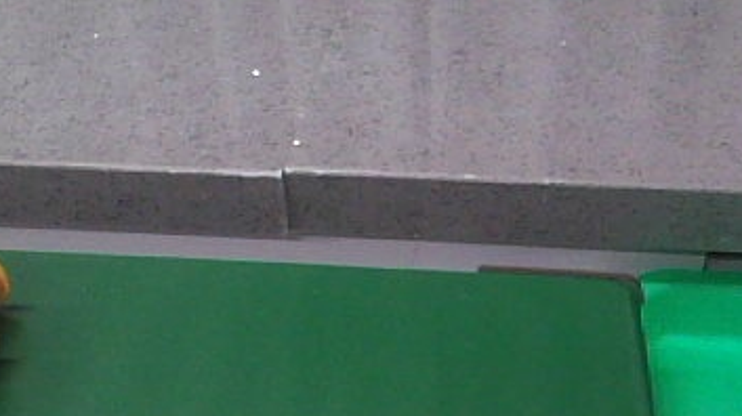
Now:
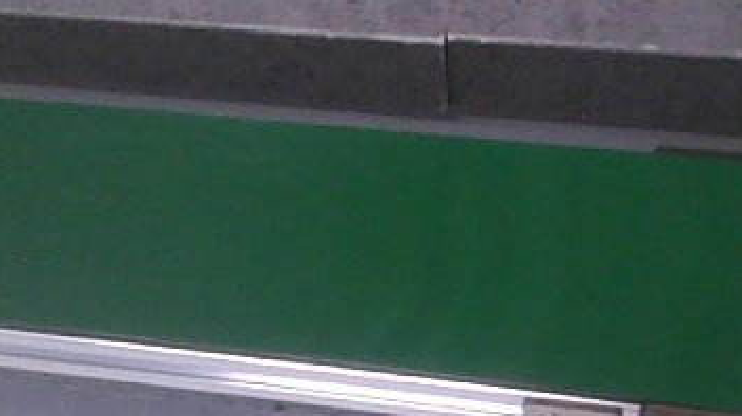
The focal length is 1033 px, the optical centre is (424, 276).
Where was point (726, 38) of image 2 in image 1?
[535, 165]
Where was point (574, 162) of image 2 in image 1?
[405, 285]
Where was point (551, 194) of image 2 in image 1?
[384, 316]
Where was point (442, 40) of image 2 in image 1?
[280, 173]
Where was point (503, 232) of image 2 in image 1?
[340, 356]
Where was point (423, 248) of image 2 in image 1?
[266, 376]
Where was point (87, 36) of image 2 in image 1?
out of view
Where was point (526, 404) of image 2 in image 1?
out of view
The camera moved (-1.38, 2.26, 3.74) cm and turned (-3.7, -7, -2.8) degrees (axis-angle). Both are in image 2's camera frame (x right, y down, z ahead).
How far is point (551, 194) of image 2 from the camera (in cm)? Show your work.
Match in image 1: (384, 316)
Lens distortion: small
With the camera's turn undone = (384, 316) rotated by (3.7, 7, 2.8) degrees = (510, 250)
Shift in y = 250 - 194 = 56 px
Pixels from centre = 250 - 276 = -26 px
Depth = (focal length * move down - pixels from centre * move ahead) / shift = (1033 * 2.26 - (-26) * 3.74) / 56 = (2334.58 - (-97.24)) / 56 = 2431.82 / 56 = 43.4 cm
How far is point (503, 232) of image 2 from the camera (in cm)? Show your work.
Match in image 1: (340, 356)
Lens distortion: small
With the camera's turn undone = (340, 356) rotated by (3.7, 7, 2.8) degrees = (464, 288)
Shift in y = 288 - 232 = 56 px
Pixels from centre = 288 - 276 = 12 px
Depth = (focal length * move down - pixels from centre * move ahead) / shift = (1033 * 2.26 - 12 * 3.74) / 56 = (2334.58 - 44.88) / 56 = 2289.7 / 56 = 40.9 cm
